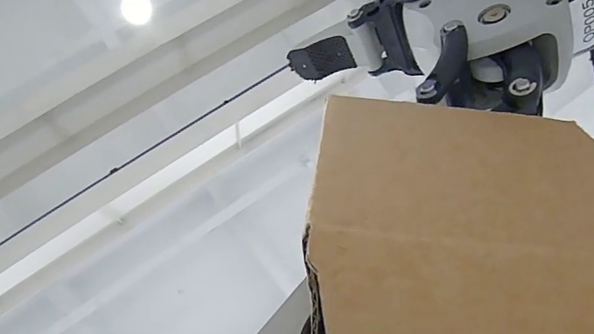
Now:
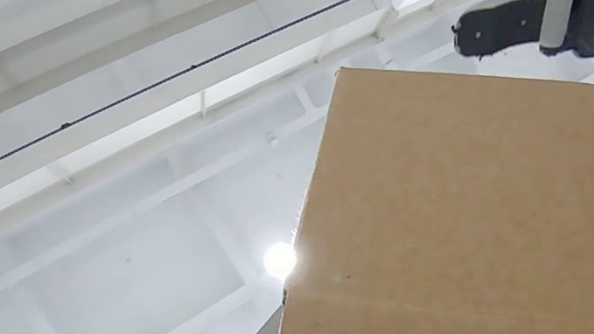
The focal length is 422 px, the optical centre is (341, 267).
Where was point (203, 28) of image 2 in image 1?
[233, 64]
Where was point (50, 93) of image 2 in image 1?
[98, 141]
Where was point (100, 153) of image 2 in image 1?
[147, 193]
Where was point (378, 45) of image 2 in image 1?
hidden
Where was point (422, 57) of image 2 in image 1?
hidden
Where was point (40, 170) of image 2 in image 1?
[95, 213]
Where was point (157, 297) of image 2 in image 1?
[210, 325]
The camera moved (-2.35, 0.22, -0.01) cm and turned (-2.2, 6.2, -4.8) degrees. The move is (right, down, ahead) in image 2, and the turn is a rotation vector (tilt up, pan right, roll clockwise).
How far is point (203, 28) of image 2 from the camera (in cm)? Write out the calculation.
Match in image 1: (233, 64)
Lens distortion: too large to triangulate
Depth: about 343.0 cm
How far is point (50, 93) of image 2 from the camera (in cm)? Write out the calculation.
Match in image 1: (98, 141)
Lens distortion: too large to triangulate
Depth: about 315.4 cm
